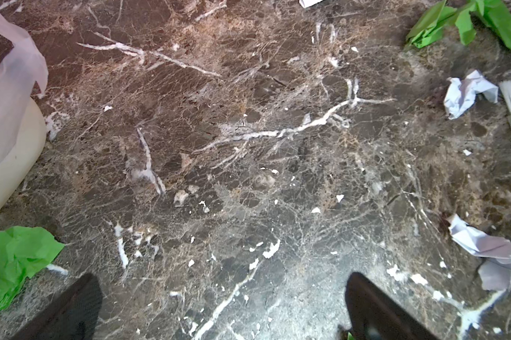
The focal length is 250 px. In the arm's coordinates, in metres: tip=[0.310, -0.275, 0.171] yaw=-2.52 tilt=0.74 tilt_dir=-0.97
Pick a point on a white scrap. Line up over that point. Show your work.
White scrap: at (468, 92)
Going straight down, the gripper lands at: (215, 246)
Error right in the picture: about 0.263 m
Error up in the picture: about 0.140 m
Picture right, in the arm's axes = (cos(yaw), sin(yaw)) = (cos(-2.52), sin(-2.52)) = (-0.813, -0.582)
Picture up, in the arm's axes = (-sin(yaw), cos(yaw)) = (0.582, -0.813)
Move = error right * picture right + error up * picture up = 0.263 * (-0.813, -0.582) + 0.140 * (0.582, -0.813) = (-0.132, -0.267) m
New position = tip + move = (0.310, -0.275) + (-0.132, -0.267) = (0.178, -0.542) m
Length of the move = sqrt((-0.132)^2 + (-0.267)^2) = 0.298 m
Lined up already (within 0.02 m)? 0.298 >= 0.02, so no
